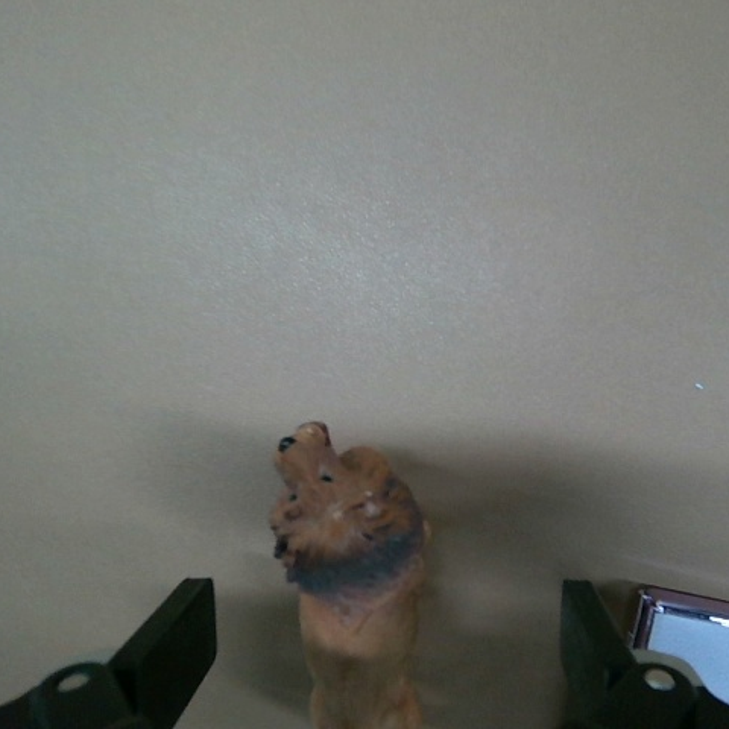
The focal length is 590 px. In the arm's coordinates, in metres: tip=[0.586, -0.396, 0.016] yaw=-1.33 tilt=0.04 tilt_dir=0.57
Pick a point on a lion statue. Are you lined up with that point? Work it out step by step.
Lion statue: at (350, 583)
Going straight down, the gripper lands at: (390, 593)
Offset right in the picture: about -0.008 m
Offset up in the picture: about 0.014 m
Picture right, in the arm's axes = (cos(yaw), sin(yaw)) = (cos(-1.33), sin(-1.33)) = (0.238, -0.971)
Picture up, in the arm's axes = (-sin(yaw), cos(yaw)) = (0.971, 0.238)
Move = offset right * picture right + offset up * picture up = -0.008 * (0.238, -0.971) + 0.014 * (0.971, 0.238) = (0.012, 0.011) m
Goal = tip + move = (0.586, -0.396) + (0.012, 0.011) = (0.598, -0.385) m
Length of the move = sqrt(0.012^2 + 0.011^2) = 0.016 m
Lined up (within 0.02 m)? 0.016 < 0.02, so yes
